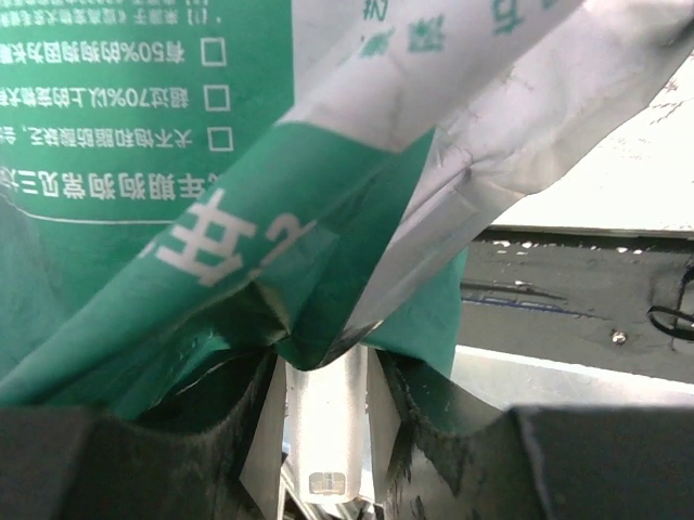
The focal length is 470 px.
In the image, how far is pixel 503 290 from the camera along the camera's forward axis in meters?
0.368

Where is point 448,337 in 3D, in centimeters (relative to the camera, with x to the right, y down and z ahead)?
(2.6, 2.0, 12.0)

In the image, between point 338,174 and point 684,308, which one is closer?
point 338,174

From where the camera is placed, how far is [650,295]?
31.4cm

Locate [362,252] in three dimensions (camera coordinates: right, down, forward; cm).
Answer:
(0.3, -0.1, 8.7)

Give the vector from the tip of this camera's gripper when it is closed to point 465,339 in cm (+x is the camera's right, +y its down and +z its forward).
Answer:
(11.1, 5.1, 27.0)

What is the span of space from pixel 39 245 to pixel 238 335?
4.0cm

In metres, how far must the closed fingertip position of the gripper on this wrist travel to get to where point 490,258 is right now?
0.234

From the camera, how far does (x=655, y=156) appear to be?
0.261 meters

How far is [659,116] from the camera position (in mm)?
247

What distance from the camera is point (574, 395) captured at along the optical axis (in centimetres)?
40.6

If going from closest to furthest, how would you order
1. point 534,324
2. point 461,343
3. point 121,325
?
point 121,325, point 534,324, point 461,343

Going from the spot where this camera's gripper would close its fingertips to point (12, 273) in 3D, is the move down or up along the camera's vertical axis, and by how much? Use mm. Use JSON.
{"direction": "up", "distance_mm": 17}

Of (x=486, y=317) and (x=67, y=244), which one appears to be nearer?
(x=67, y=244)

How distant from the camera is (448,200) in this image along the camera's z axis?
0.086m

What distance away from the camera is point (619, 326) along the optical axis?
33.8 cm

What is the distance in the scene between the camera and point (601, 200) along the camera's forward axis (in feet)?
0.951

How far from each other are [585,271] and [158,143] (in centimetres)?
31.8

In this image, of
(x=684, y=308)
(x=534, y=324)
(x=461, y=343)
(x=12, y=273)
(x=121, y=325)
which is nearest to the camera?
(x=121, y=325)

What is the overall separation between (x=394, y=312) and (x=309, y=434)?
0.046m

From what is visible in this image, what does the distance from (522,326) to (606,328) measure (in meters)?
0.060

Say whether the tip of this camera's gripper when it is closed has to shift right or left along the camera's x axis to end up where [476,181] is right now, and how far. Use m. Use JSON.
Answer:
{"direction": "right", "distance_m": 0.030}

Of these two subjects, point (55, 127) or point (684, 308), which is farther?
point (684, 308)

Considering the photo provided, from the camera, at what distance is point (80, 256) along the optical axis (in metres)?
0.080

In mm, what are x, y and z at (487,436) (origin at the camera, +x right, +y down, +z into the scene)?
(12, 15, 40)

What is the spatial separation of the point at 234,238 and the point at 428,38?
0.036 m
